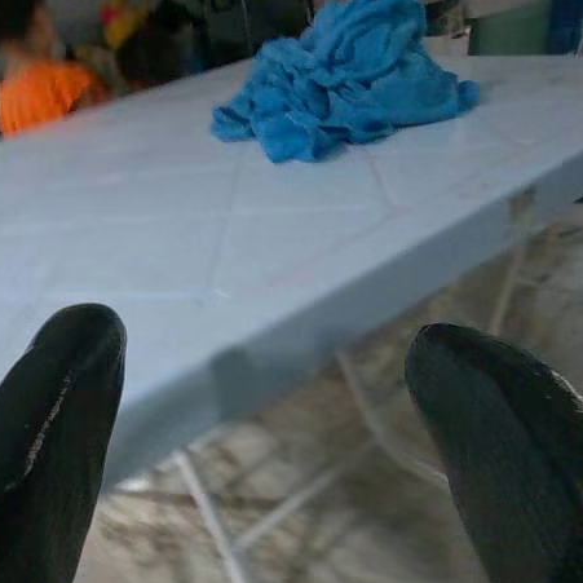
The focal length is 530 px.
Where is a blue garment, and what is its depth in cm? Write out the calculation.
Position in the image: (349, 76)
Opposite edges: (212, 116), (425, 49)
Size in pixels = √((425 − 212)² + (116 − 49)²) = 223 px
True size ≈ 21.7 cm
Depth = focal length × true size / size in pixels = 530 × 21.7 / 223 = 51.6 cm
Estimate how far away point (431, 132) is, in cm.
44.3
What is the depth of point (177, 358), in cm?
24.0
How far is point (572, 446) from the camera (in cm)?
6.3
